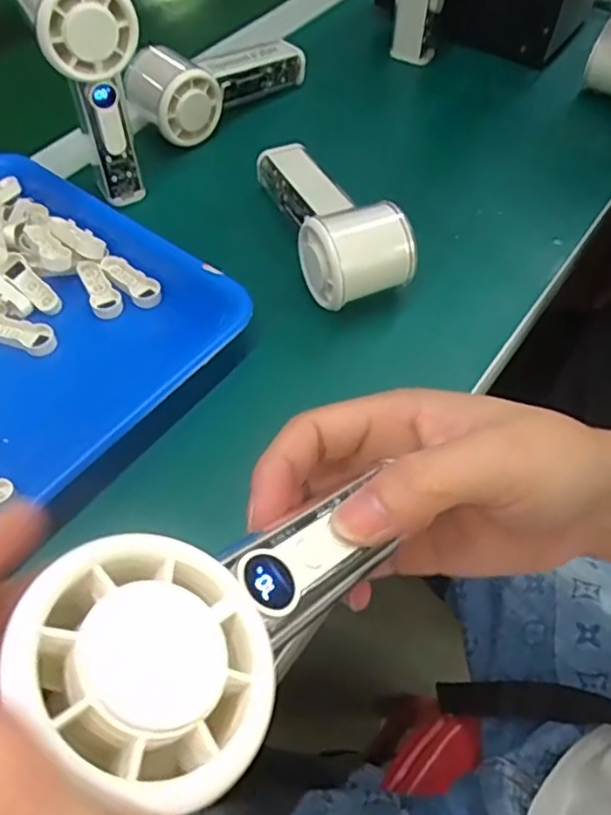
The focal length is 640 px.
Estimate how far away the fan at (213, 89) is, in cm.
53.2
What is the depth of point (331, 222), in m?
0.41
